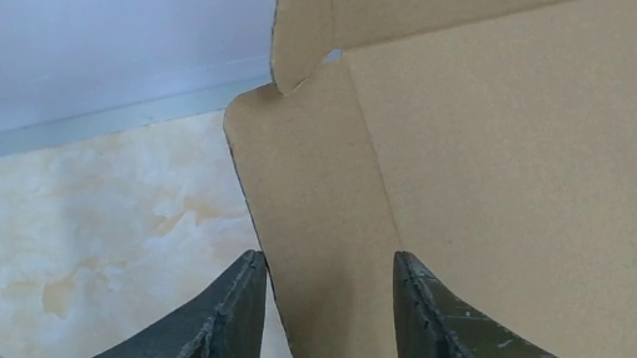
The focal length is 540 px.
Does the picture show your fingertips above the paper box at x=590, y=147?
No.

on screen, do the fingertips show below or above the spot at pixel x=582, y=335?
The fingertips appear above the spot at pixel x=582, y=335 in the photo.

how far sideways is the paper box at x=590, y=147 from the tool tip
It's 10.3 cm to the right.

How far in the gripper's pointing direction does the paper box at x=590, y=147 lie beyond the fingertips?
Roughly 7.0 cm.

